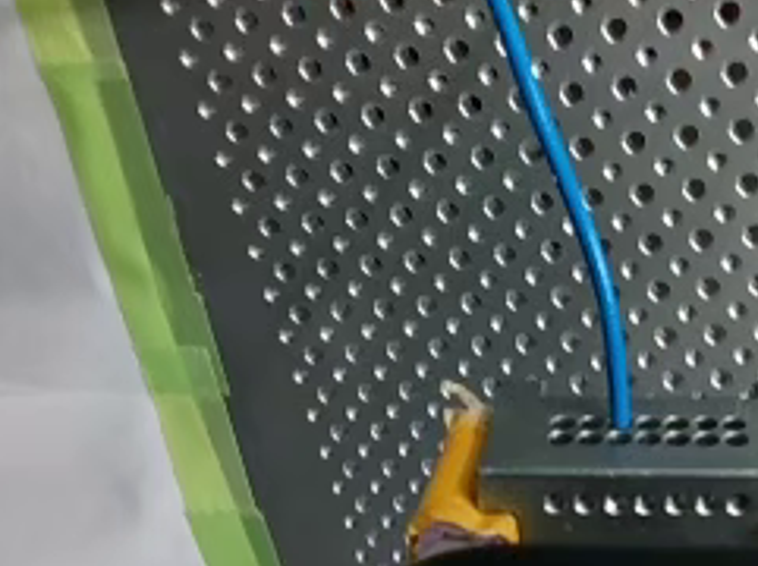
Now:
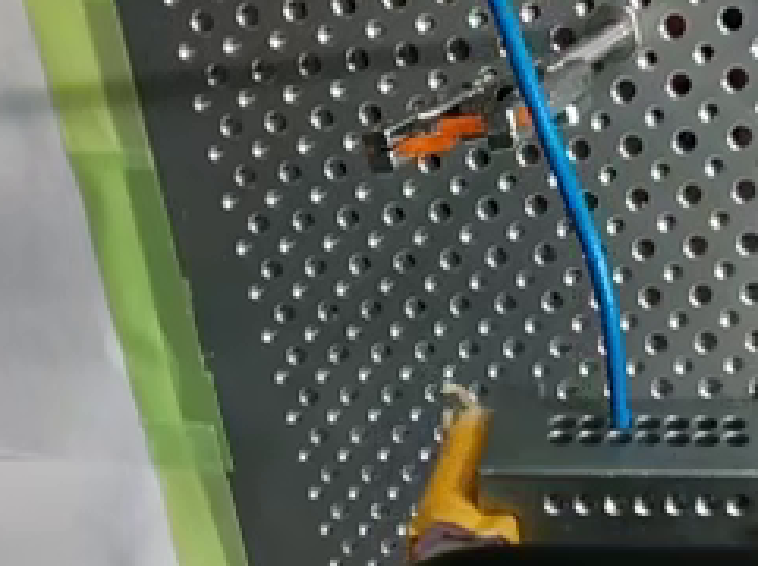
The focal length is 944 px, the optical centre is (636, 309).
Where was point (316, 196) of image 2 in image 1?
[293, 100]
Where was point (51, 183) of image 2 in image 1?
[24, 101]
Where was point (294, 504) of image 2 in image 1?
[292, 426]
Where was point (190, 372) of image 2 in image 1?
[178, 294]
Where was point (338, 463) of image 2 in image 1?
[334, 383]
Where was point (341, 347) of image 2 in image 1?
[329, 261]
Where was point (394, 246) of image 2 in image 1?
[376, 150]
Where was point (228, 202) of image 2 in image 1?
[204, 111]
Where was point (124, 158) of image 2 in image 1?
[95, 69]
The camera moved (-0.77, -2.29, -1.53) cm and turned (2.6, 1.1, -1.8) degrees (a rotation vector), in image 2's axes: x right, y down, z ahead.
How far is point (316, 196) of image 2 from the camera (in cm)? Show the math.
Match in image 1: (293, 100)
Lens distortion: small
Corrected for the turn = (293, 100) rotated by (-2.6, -1.1, 1.8) degrees = (282, 132)
Parallax in y = 132 - 196 = -64 px
Pixels from centre = 132 - 309 = -177 px
Depth = (focal length * move down - pixels from centre * move ahead) / parallax = (944 * (-2.29) - (-177) * (-1.53)) / (-64) = (-2161.76 - 270.81) / (-64) = -2432.57 / (-64) = 38.0 cm
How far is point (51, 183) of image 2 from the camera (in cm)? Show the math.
Match in image 1: (24, 101)
Lens distortion: small
Corrected for the turn = (24, 101) rotated by (-2.6, -1.1, 1.8) degrees = (10, 124)
Parallax in y = 124 - 183 = -59 px
Pixels from centre = 124 - 309 = -185 px
Depth = (focal length * move down - pixels from centre * move ahead) / parallax = (944 * (-2.29) - (-185) * (-1.53)) / (-59) = (-2161.76 - 283.05) / (-59) = -2444.81 / (-59) = 41.4 cm
